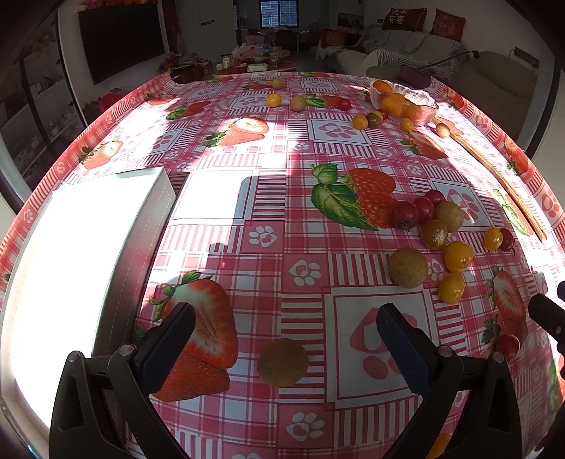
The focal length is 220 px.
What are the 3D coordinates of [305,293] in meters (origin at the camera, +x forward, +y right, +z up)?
(0.128, 0.012, -0.032)

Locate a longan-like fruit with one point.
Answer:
(283, 363)

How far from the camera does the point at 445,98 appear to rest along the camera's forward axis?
362mm

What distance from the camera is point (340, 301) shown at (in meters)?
0.12

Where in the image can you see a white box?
(81, 268)

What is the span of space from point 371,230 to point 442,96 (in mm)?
568

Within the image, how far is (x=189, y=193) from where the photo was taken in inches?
7.18

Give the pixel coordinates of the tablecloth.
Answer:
(275, 170)

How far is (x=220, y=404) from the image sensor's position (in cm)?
9.0

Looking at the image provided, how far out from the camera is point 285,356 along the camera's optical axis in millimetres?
92

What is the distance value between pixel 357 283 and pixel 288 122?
23.0 centimetres

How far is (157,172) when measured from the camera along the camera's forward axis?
149 mm

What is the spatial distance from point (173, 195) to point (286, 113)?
8.22 inches

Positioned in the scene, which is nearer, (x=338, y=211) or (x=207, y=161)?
(x=338, y=211)

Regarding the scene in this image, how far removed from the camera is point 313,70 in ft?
7.63

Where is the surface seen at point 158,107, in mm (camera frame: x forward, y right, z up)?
(362, -287, 303)

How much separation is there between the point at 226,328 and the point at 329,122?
0.900 ft

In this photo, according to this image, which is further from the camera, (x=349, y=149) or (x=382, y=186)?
(x=349, y=149)

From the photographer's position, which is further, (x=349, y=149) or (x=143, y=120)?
(x=143, y=120)

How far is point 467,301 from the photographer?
0.378 feet
